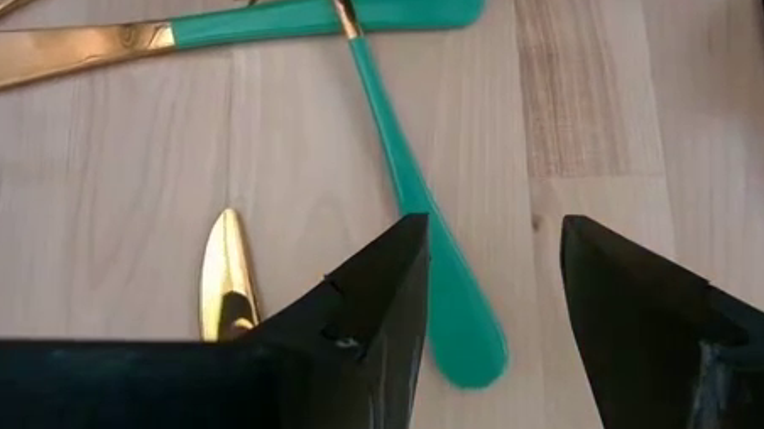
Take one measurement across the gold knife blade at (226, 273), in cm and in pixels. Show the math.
Actual size ≈ 1.4 cm
Edge pixels: (199, 278), (249, 270)
Size in pixels = √((249 − 199)² + (278 − 270)²) = 51 px
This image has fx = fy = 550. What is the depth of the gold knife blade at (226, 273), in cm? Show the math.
Depth = focal length × actual size / size in pixels = 550 × 1.4 / 51 = 15.1 cm
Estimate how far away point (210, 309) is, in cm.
15.8
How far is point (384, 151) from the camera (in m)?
0.174
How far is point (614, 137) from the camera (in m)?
0.185
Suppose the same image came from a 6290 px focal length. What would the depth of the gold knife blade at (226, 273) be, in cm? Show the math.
Depth = focal length × actual size / size in pixels = 6290 × 1.4 / 51 = 172.7 cm
